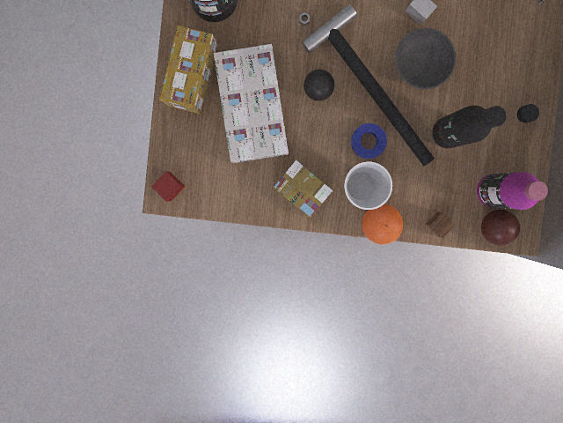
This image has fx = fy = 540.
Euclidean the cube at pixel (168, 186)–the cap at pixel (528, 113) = 67.5 cm
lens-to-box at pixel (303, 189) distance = 99.8 cm
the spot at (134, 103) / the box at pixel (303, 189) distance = 85.7 cm
